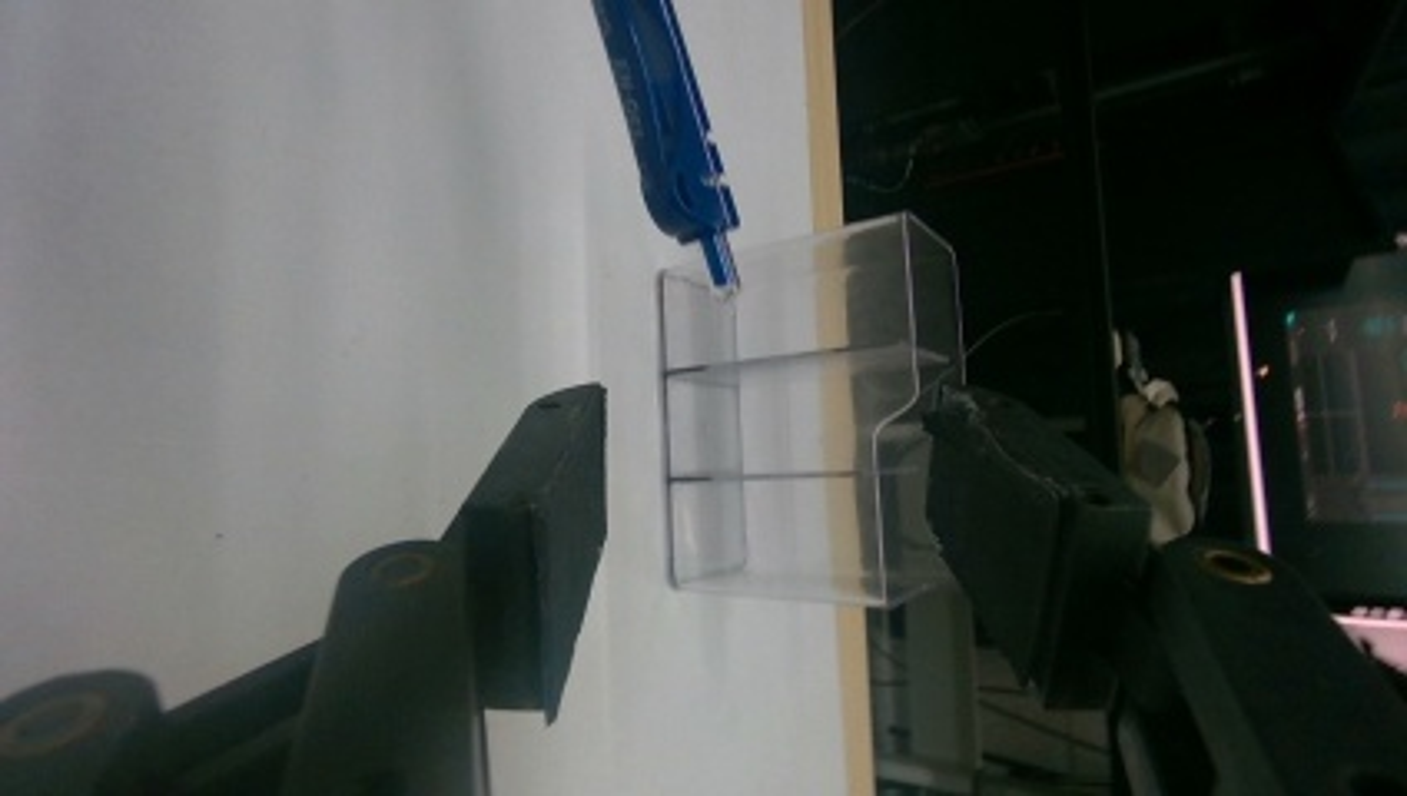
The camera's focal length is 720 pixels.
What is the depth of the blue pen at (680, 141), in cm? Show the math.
Real span ≈ 1.2 cm
Opposite edges: (637, 155), (707, 133)
Apparent span = √((707 - 637)² + (155 - 133)²) = 73 px
Distance = focal length · real span / apparent span = 720 · 1.2 / 73 = 11.8 cm
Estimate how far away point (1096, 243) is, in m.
1.12
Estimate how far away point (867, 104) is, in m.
1.61
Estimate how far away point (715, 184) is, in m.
0.12
